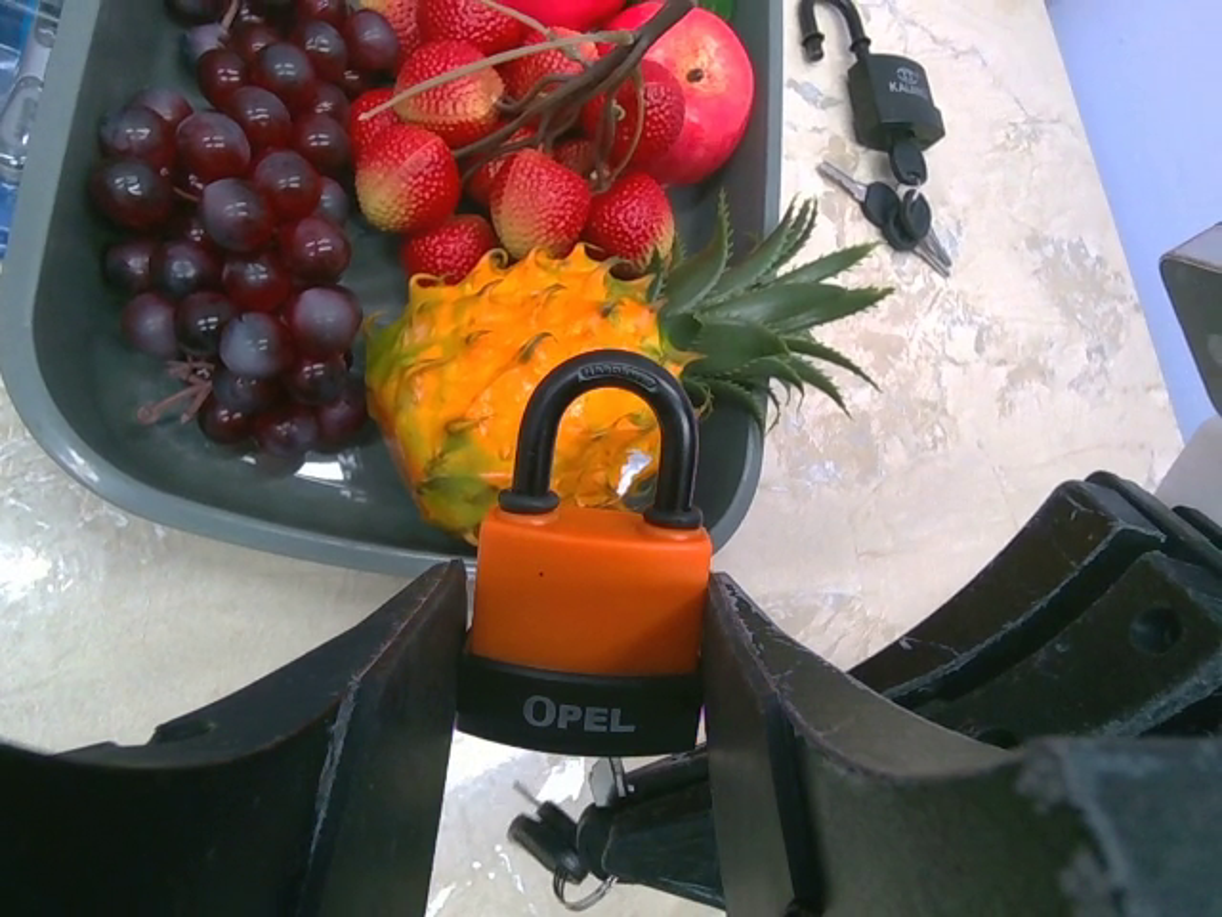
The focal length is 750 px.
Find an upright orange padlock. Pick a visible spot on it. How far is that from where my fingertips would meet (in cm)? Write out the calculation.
Where the fingertips would meet: pixel (582, 587), depth: about 14.8 cm
Upright orange padlock: pixel (583, 591), depth: about 12.9 cm
Forward = object depth - fingertip depth = 12.9 - 14.8 = -1.9 cm
Right of the fingertips: about 0.1 cm
Down from the fingertips: about -0.3 cm
Total distance = sqrt(forward^2 + right^2 + down^2) = sqrt((-1.9)^2 + 0.1^2 + (-0.3)^2) = 1.9 cm
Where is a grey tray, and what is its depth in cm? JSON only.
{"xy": [117, 459], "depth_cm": 22.2}
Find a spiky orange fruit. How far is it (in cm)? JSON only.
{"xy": [516, 371], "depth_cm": 22.0}
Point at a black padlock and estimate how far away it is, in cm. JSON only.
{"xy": [894, 92], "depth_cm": 43.8}
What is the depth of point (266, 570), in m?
0.27
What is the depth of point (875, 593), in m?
0.41
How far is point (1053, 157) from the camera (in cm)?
55.3
